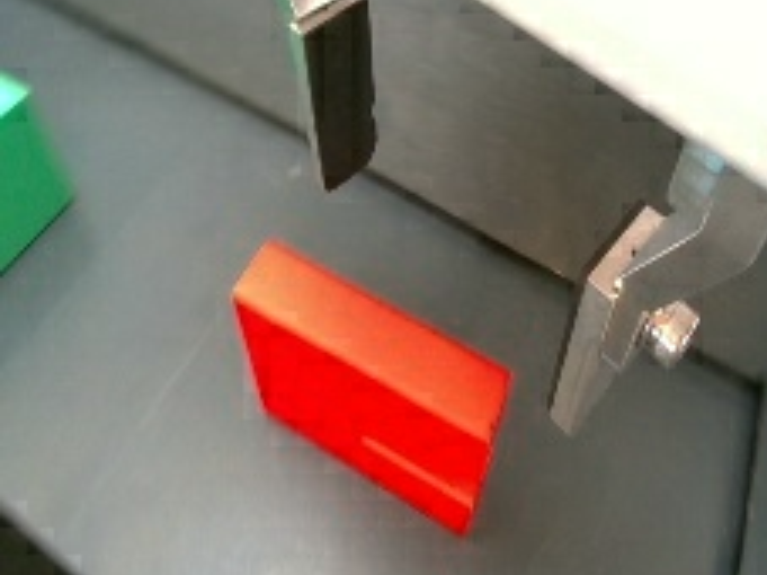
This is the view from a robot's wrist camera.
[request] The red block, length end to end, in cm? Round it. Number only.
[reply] 10
